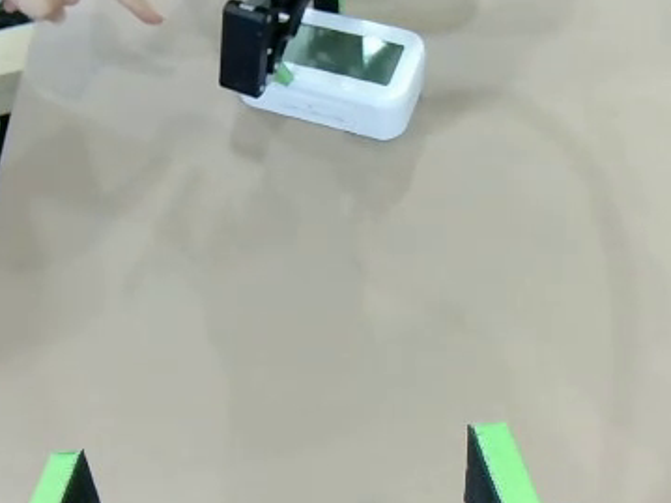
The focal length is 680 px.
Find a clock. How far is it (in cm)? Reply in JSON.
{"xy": [352, 79], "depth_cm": 45.3}
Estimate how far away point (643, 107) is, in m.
0.464
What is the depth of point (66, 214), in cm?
49.6
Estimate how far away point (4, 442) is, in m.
0.428
